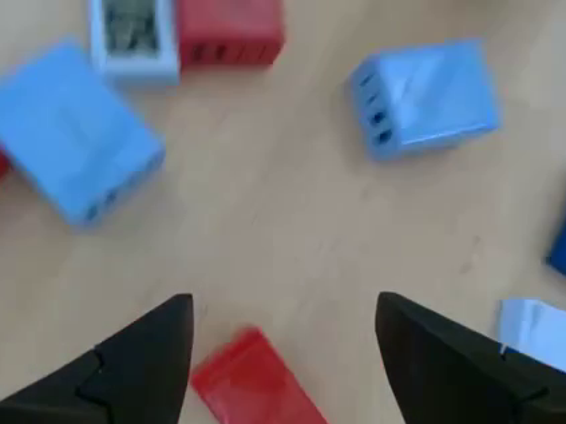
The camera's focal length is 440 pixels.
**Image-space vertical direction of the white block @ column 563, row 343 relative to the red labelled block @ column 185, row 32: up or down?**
down

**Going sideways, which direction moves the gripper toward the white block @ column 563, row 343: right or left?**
right

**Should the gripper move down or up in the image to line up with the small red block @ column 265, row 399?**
down

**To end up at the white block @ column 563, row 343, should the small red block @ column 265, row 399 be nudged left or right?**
right

